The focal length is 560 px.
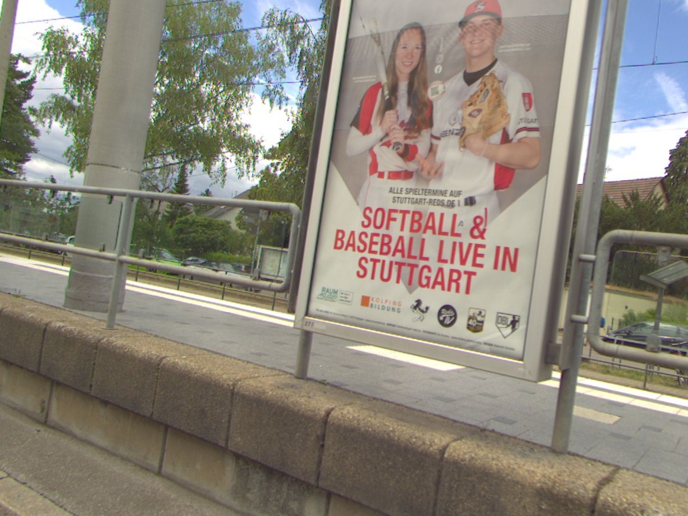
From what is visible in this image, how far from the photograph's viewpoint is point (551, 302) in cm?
213

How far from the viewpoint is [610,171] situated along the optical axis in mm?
2159

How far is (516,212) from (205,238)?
5098 centimetres

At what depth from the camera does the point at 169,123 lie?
91.9 feet

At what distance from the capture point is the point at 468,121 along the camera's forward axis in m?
2.44

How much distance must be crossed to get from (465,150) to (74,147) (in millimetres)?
25879

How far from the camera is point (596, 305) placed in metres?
2.07

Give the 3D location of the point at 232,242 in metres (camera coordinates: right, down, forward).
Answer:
(-9.39, -1.30, 50.49)

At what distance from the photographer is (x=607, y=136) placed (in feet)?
7.10

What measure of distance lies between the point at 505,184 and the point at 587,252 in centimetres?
44

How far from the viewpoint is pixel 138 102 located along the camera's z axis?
4790 mm

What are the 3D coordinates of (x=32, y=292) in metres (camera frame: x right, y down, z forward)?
(-2.75, 0.31, 5.48)

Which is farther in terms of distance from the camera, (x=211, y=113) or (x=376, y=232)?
(x=211, y=113)

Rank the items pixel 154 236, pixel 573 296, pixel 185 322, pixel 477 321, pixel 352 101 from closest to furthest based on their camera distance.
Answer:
pixel 573 296 < pixel 477 321 < pixel 352 101 < pixel 185 322 < pixel 154 236

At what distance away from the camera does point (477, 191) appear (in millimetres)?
2380

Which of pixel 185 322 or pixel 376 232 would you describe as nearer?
pixel 376 232

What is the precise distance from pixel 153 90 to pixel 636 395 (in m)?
9.09

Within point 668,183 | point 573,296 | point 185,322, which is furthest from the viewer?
point 668,183

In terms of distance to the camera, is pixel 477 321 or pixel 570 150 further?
pixel 477 321

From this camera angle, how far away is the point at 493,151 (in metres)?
2.36

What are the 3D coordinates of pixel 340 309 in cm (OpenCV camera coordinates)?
(-1, 24, 276)

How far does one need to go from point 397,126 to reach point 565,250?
39.3 inches

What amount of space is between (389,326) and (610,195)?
111 cm
